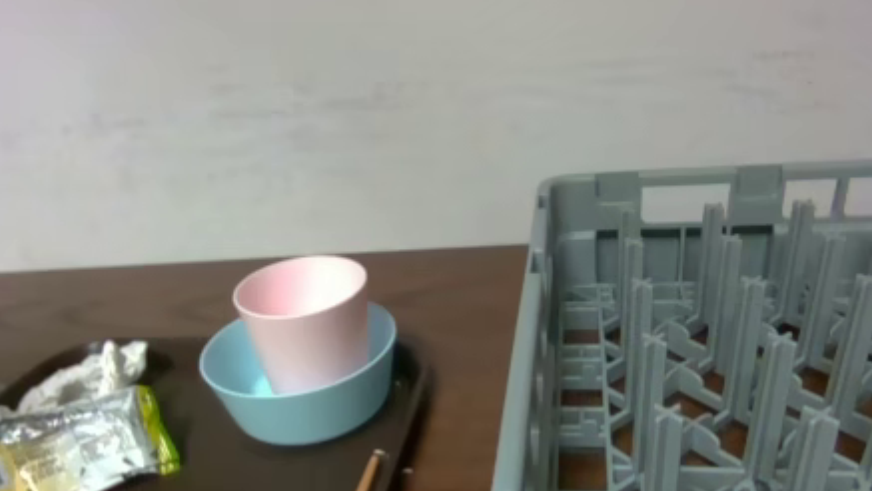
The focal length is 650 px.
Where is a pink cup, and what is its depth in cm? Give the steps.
Position in the image: (296, 336)
Edges: (252, 340), (366, 302)
Size in pixels = sqrt((366 - 252)**2 + (340 - 302)**2) = 120 px
Real size ~ 6.5 cm
Depth = focal length * real size / size in pixels = 650 * 6.5 / 120 = 35.2 cm
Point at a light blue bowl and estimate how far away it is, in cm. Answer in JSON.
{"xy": [300, 418], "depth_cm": 36.0}
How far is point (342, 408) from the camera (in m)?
0.368
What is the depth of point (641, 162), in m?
0.565
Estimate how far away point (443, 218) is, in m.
0.608
